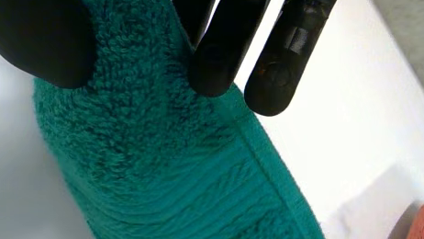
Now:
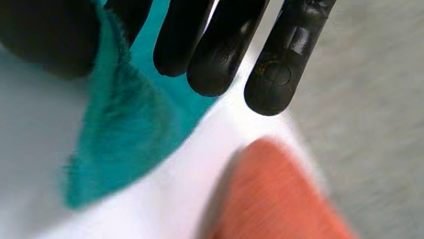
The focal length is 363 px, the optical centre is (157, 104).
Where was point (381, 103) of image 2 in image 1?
out of view
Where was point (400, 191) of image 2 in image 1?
out of view
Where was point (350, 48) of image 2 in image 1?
out of view
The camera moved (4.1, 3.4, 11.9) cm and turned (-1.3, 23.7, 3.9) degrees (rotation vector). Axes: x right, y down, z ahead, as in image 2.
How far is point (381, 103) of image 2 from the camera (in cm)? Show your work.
In image 1: out of view, so can't triangulate
Depth by eye ≈ 52.9 cm
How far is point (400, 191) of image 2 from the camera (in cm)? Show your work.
In image 1: out of view, so can't triangulate
Depth by eye ≈ 55.1 cm
